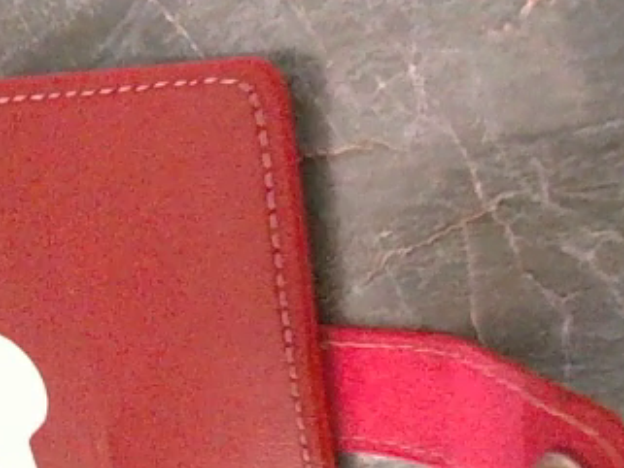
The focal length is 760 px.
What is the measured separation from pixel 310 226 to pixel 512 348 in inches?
1.34

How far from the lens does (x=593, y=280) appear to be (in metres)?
0.097

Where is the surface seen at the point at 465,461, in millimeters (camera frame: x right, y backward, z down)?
(23, -110, 33)

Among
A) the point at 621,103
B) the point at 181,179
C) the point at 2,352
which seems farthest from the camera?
the point at 2,352

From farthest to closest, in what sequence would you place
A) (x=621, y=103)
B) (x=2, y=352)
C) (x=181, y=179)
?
(x=2, y=352), (x=181, y=179), (x=621, y=103)

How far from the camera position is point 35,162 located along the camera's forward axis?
0.121m

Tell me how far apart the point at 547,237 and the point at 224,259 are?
4.6 cm

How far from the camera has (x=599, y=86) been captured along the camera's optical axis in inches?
3.55

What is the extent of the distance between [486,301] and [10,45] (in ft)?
0.287

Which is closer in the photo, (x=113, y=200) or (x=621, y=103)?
(x=621, y=103)

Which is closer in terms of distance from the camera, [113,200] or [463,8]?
[463,8]

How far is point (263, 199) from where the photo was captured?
0.108 m

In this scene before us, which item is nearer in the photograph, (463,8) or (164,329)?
(463,8)

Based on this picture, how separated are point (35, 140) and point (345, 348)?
58mm

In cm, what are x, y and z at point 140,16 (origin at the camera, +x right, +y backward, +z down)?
(-2.6, -11.5, -3.3)

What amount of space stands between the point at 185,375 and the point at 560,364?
58 millimetres

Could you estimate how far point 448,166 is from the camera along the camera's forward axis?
10.1cm

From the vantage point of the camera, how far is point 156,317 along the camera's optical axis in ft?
0.399

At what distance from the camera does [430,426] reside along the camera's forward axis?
0.112 meters

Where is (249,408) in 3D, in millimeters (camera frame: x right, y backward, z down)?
(-10, -121, 28)

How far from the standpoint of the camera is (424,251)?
10.7 centimetres

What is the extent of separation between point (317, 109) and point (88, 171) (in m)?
0.037

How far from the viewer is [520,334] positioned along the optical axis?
104 mm
